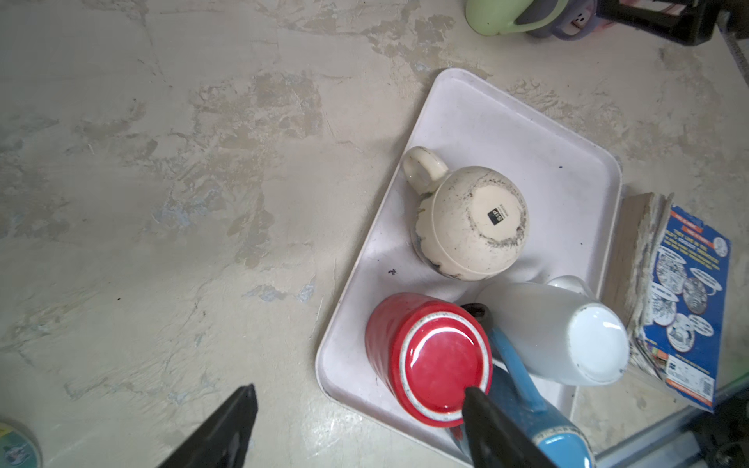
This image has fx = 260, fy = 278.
If I rotate the picture 270 degrees clockwise, is the gripper above or below the blue mug at (x=555, y=442)?
A. below B. above
-> A. below
Suppose the image were accidentally flipped left-to-right. On which side of centre would the blue mug at (x=555, y=442) then be, right or left?
A. right B. left
-> B. left
With x growing to the right, is centre_x minus the white mug at (x=568, y=332)'s x greater than zero?
A. yes B. no
-> B. no
If the white mug at (x=568, y=332) tows the red mug at (x=438, y=360) behind it, which way is the pair heading in the image, right or left?
A. right B. left
-> A. right
To get closer to the red mug at (x=438, y=360), which way should the gripper slide sideways in the camera's view, right or left?
A. left B. right
-> B. right
